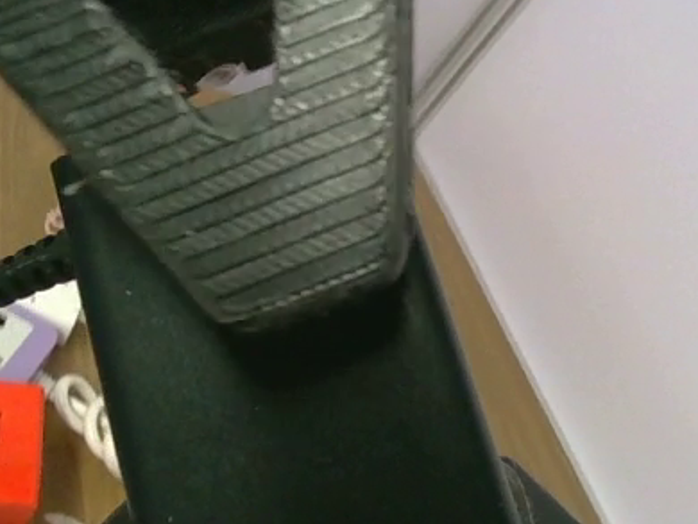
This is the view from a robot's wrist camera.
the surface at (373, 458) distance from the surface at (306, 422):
0.3 inches
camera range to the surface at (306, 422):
2.6 inches
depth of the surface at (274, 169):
2.2 inches
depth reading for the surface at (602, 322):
25.2 inches
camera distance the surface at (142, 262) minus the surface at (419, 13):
-26.9 inches
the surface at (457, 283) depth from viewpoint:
27.7 inches
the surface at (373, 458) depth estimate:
2.6 inches
